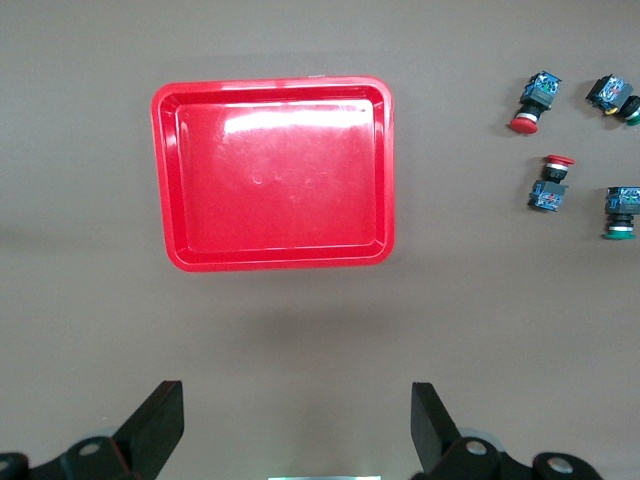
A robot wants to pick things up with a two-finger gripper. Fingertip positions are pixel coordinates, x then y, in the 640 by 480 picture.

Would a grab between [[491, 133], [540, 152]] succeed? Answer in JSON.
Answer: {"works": false, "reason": "misses"}

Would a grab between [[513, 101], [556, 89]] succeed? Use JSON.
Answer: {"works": true}

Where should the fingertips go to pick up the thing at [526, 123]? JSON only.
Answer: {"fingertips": [[512, 96], [552, 113]]}

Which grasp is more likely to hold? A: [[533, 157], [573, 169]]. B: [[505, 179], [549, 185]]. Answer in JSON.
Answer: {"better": "A", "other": "finger_hits_object"}

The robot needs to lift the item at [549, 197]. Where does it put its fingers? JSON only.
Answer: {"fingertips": [[525, 180], [569, 187]]}

